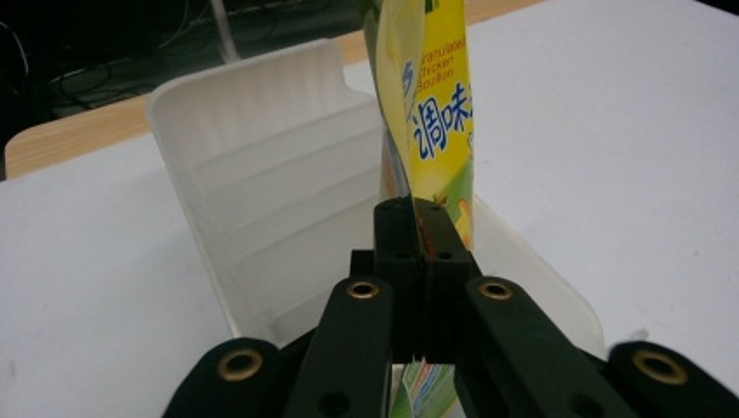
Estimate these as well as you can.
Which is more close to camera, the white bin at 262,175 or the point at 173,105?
That's the point at 173,105.
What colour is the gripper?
The gripper is black.
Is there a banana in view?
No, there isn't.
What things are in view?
A black gripper, a packet, a translucent bin, a table with a white surface and some cables are in view.
